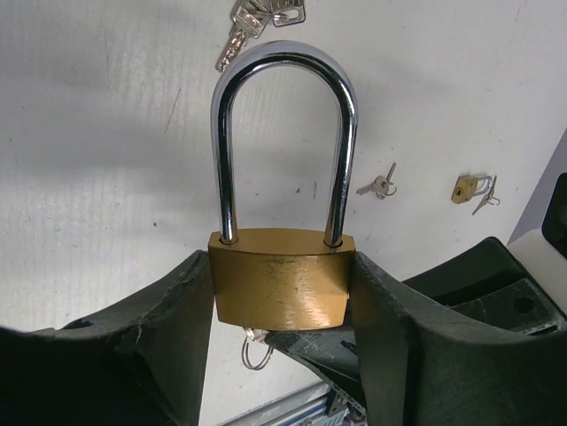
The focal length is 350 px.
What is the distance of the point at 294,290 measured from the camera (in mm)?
130

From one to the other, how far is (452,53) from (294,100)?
0.166 meters

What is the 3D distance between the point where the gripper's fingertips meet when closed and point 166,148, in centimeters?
9.0

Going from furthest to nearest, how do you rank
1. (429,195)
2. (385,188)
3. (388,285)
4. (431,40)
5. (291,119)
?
(429,195) > (385,188) > (431,40) > (291,119) > (388,285)

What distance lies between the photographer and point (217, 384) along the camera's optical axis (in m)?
0.293

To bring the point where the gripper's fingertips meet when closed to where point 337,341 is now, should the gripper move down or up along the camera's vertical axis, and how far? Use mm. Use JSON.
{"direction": "down", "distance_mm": 40}

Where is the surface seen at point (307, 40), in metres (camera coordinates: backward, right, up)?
(-0.206, 0.014, 0.105)

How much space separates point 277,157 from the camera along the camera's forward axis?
0.230 metres

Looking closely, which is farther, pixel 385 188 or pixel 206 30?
pixel 385 188

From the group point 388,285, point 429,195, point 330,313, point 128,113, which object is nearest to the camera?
point 388,285

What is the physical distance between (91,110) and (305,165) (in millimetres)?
137

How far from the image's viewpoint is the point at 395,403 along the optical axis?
3.17 inches

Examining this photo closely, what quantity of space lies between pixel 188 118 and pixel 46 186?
7.5 cm

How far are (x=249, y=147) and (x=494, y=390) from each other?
0.611 ft

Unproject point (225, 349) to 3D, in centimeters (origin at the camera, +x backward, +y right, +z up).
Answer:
(-28.0, -4.7, -10.7)

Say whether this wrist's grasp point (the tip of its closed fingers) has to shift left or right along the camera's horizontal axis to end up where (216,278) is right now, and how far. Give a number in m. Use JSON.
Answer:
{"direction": "left", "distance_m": 0.026}

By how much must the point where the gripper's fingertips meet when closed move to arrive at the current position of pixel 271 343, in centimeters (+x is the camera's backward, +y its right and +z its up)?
(-1.2, -0.6, -4.1)

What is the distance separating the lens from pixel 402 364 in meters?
0.075

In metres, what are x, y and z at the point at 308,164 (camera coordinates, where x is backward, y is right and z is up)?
(-0.249, 0.018, 0.037)

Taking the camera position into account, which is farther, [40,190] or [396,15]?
[396,15]

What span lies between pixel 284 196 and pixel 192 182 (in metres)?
0.071

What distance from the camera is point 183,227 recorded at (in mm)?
211

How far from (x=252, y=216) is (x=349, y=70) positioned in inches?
4.67

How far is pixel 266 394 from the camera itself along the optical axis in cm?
34.6

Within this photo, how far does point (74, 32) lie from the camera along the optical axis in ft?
0.465

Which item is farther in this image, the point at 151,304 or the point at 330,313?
the point at 330,313

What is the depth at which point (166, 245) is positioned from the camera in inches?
8.24
